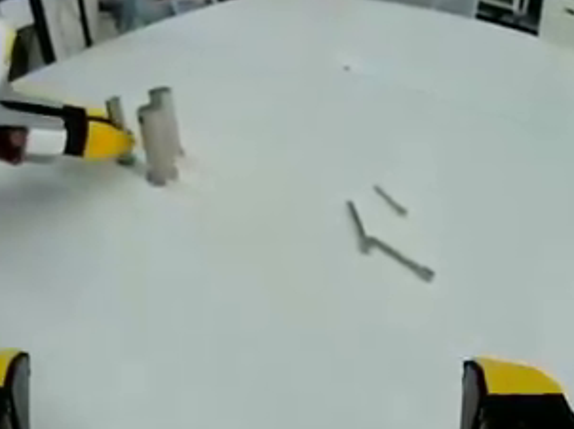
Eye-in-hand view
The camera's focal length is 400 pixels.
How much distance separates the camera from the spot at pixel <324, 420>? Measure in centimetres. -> About 17.4cm.
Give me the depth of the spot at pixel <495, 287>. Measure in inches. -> The spot at pixel <495, 287> sits about 9.3in away.
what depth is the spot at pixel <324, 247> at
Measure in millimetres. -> Roughly 265mm.
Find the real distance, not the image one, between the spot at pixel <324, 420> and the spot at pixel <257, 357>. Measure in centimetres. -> Around 4.9cm.
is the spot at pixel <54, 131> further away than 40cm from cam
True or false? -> false
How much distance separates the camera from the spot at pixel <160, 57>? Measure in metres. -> It's roughly 0.572m from the lens.
